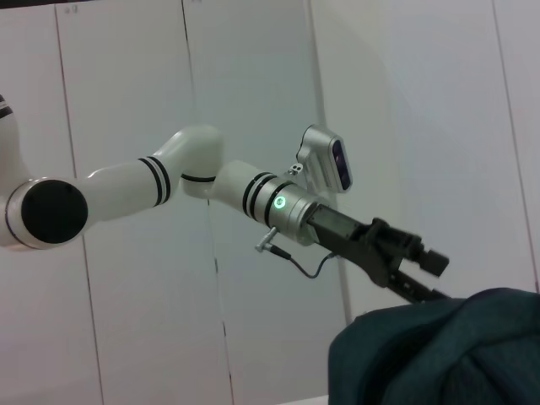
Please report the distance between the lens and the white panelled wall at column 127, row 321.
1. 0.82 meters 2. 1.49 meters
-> 2
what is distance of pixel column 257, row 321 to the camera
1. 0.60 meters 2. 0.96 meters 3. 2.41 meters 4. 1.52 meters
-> 4
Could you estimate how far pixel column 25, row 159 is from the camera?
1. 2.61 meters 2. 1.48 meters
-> 2
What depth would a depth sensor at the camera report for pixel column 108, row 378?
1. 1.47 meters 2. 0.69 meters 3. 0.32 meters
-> 1
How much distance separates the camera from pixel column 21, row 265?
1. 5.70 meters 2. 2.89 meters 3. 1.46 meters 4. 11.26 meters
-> 3
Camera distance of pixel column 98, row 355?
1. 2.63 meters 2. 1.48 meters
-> 2
